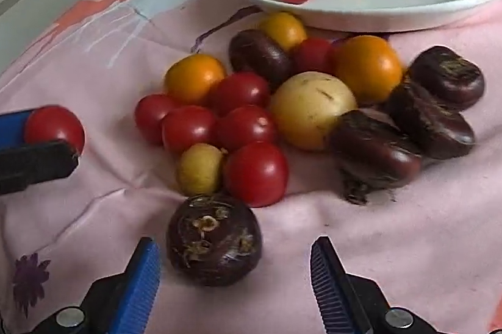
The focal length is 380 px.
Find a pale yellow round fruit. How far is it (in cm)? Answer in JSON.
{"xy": [312, 110], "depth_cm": 17.5}
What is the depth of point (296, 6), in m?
0.226
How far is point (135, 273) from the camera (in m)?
0.099
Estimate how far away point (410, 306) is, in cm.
12.1
